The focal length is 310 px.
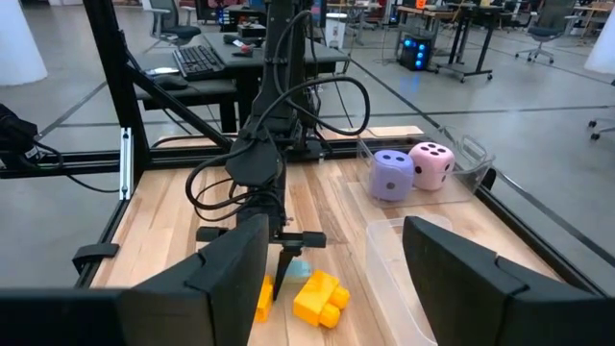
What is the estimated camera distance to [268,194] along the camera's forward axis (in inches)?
15.54

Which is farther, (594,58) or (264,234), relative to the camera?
(594,58)

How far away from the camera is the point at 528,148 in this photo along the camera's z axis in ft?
9.486

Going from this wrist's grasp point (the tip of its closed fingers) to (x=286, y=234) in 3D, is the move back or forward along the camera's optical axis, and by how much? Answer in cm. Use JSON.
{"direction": "forward", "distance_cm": 33.8}

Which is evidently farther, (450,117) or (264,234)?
(450,117)

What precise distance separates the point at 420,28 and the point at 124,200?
581.1cm

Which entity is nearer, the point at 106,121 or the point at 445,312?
the point at 445,312

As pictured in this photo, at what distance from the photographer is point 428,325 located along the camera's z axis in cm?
42.0

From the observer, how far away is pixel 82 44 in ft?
16.921

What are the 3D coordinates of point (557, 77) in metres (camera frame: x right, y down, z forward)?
(3.999, -1.550, 4.928)

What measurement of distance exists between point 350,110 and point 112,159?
294.8 centimetres

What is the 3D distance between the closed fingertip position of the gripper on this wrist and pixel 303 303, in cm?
33.4

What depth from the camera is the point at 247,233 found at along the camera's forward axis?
88 mm

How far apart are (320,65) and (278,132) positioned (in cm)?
82.1

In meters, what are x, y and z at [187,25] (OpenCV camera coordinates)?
(-1.564, -1.955, 4.065)

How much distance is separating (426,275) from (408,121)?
11.277 feet

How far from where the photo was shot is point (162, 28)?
3.845 m

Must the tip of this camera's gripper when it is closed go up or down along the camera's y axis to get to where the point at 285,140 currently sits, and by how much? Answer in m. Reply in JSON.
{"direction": "up", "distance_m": 0.065}

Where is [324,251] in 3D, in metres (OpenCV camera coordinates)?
(0.029, 0.129, 0.527)

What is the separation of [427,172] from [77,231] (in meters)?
1.944

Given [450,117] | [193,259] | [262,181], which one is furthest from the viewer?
[450,117]

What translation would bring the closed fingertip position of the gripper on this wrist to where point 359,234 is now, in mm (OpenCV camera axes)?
(85, 91, 456)

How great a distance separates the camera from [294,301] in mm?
411

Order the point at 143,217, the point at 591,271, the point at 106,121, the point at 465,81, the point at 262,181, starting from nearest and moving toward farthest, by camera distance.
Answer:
the point at 262,181 → the point at 143,217 → the point at 591,271 → the point at 106,121 → the point at 465,81

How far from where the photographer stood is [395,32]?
249.20 inches

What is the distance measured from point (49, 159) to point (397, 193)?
77.2 centimetres

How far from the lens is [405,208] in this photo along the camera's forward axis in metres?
0.636
